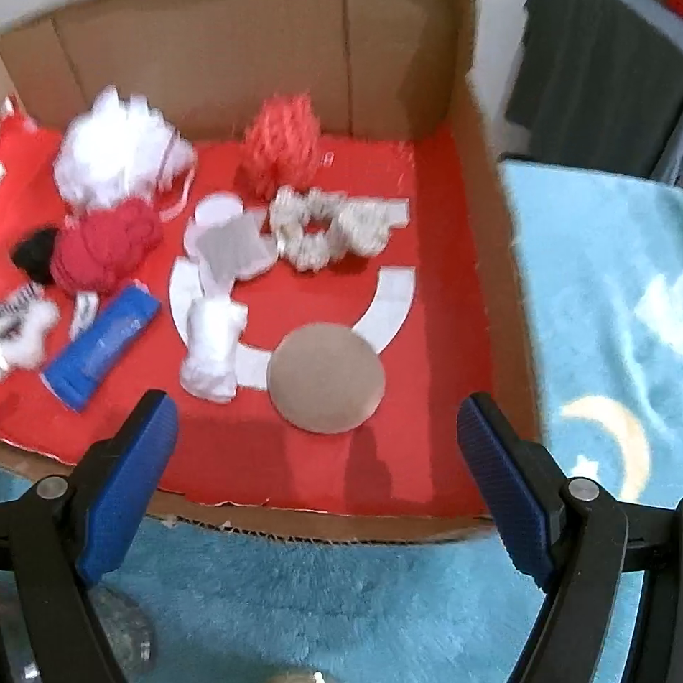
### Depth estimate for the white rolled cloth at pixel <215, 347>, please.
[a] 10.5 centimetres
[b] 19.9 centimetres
b

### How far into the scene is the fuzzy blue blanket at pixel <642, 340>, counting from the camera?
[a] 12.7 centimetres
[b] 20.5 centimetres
b

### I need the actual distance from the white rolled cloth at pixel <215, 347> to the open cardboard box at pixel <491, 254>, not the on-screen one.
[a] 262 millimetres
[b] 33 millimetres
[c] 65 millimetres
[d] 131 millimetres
d

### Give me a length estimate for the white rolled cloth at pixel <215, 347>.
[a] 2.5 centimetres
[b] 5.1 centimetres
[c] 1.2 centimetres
b

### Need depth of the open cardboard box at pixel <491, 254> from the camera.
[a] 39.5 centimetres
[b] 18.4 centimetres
b

